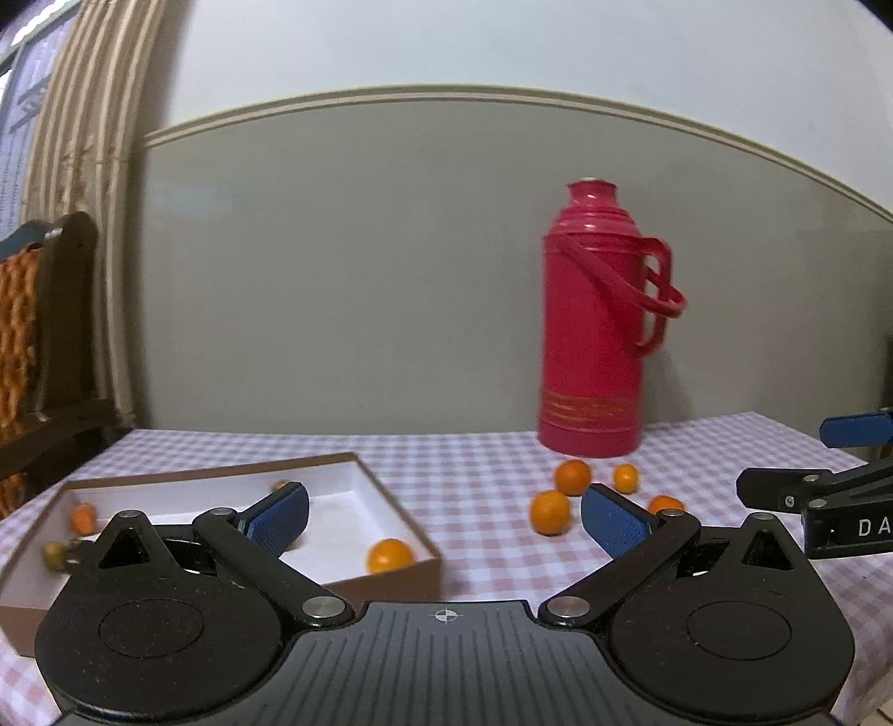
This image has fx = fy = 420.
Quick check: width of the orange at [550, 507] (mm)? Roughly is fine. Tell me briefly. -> Around 36 mm, I'd say.
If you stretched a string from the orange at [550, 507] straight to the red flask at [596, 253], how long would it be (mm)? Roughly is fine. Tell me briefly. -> approx 315 mm
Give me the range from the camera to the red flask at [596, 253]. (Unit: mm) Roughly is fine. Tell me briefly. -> 475 mm, roughly.
